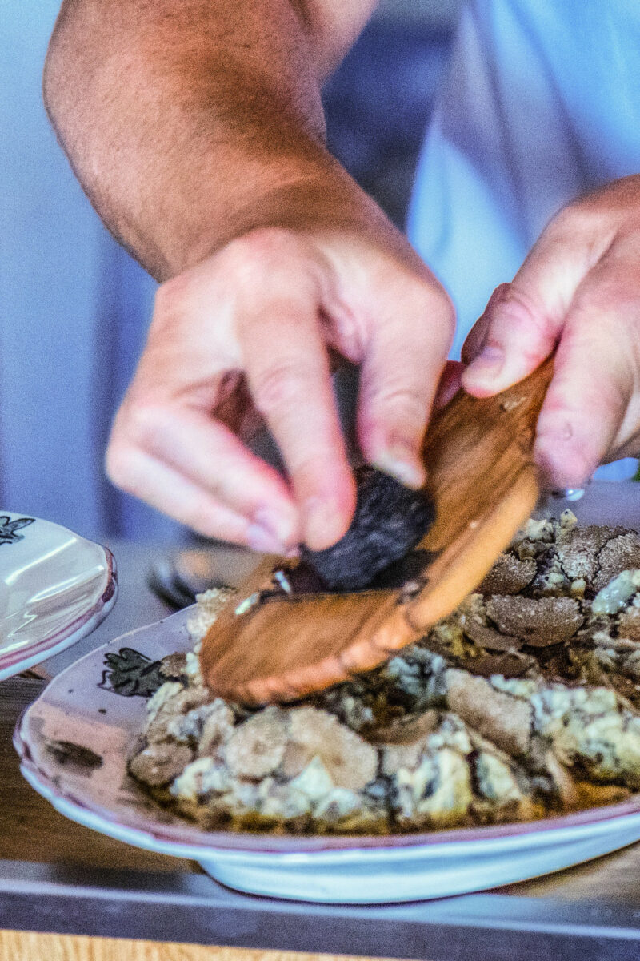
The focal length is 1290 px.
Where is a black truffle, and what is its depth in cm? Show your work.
Pixel: (374, 532)
Edges: (326, 585), (410, 489)
Apparent span = √((410 - 326)² + (585 - 489)²) = 128 px
True span ≈ 4.4 cm
Depth = focal length × true span / apparent span = 1290 × 4.4 / 128 = 44.3 cm
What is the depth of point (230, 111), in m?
0.62
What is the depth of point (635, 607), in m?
0.50
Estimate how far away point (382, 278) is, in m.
0.45
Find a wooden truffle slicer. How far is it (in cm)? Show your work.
Pixel: (401, 615)
Edges: (229, 698), (551, 373)
Apparent span = √((551 - 229)² + (698 - 373)²) = 458 px
True span ≈ 15.3 cm
Depth = focal length × true span / apparent span = 1290 × 15.3 / 458 = 43.1 cm
